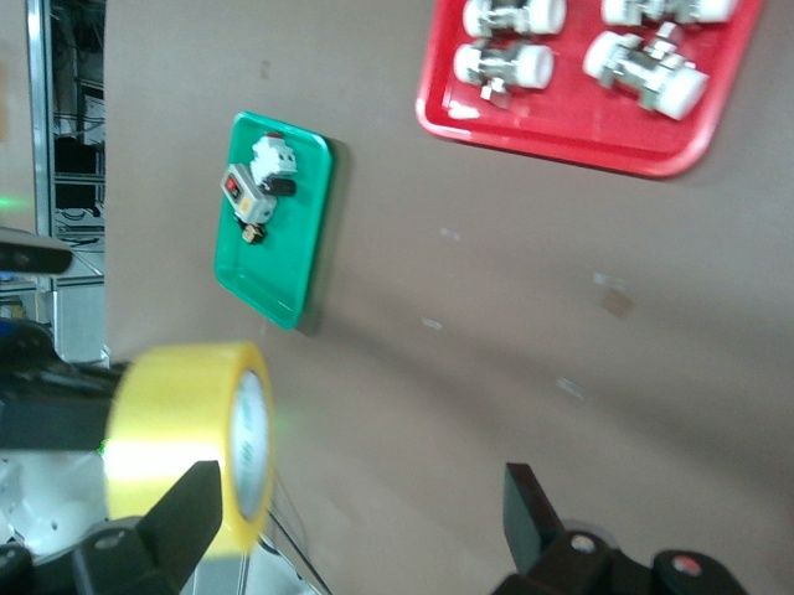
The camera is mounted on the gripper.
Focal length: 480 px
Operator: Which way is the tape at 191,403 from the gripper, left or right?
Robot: Left
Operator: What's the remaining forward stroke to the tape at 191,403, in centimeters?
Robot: Approximately 3.9 cm
